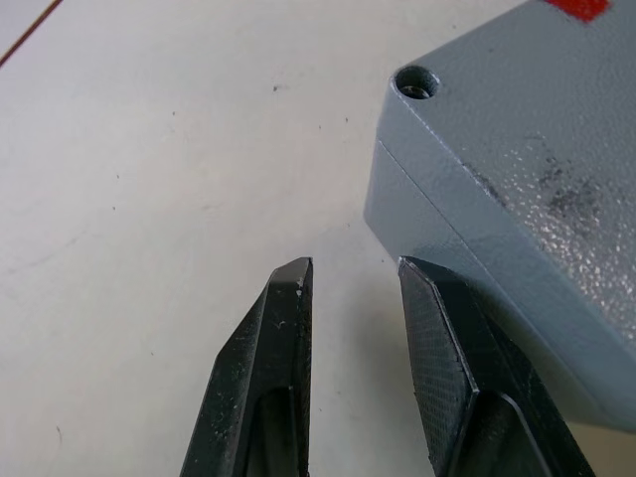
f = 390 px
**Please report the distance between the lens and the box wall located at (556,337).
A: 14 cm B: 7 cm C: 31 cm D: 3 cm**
B

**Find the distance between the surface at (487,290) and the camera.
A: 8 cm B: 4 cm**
A

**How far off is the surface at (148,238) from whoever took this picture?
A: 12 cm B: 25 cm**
A

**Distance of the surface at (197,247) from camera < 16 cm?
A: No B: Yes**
B

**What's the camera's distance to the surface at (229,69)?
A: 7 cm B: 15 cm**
B

